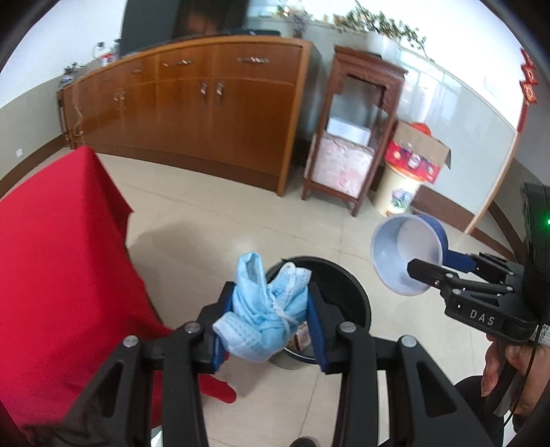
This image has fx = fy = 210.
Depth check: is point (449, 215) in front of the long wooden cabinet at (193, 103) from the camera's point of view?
No.
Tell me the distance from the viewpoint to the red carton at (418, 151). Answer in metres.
0.774 metres.
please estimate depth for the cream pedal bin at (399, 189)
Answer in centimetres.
94.4 centimetres.
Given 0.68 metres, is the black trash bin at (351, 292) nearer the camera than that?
Yes.
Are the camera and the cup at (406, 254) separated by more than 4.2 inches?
Yes.
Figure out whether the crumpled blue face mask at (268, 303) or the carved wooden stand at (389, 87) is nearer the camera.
The crumpled blue face mask.
